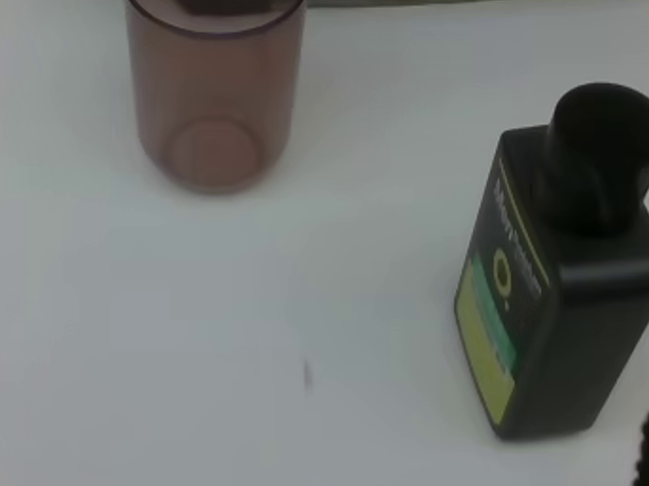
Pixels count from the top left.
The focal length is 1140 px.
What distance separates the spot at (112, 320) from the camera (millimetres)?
430 millimetres
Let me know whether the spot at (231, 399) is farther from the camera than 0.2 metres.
yes
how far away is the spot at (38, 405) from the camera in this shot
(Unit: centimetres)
40.7 centimetres
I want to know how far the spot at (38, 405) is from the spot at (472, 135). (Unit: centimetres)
21.9 centimetres
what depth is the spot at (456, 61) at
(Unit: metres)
0.530 metres
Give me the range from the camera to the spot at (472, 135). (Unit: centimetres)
50.3 centimetres
